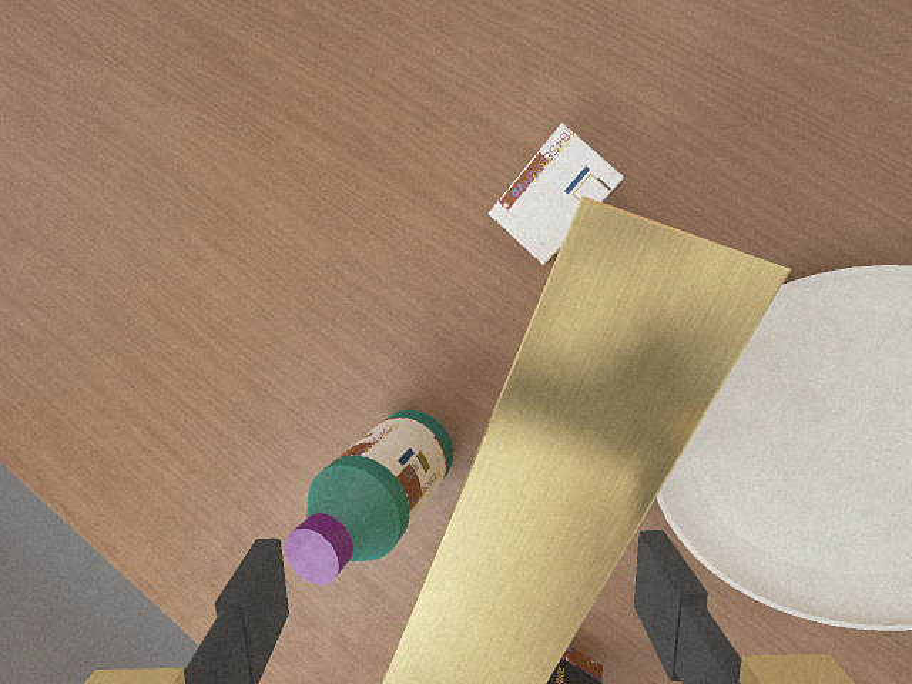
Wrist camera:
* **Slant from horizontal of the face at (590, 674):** 90 deg
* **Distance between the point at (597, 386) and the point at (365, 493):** 156 millimetres
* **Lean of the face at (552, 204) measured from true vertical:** 90 deg
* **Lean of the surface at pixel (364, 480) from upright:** 33 deg
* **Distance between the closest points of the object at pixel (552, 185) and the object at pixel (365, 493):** 130 millimetres
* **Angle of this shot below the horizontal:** 67 deg
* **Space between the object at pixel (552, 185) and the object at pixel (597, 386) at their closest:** 4 millimetres
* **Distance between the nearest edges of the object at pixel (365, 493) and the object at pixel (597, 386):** 27 millimetres
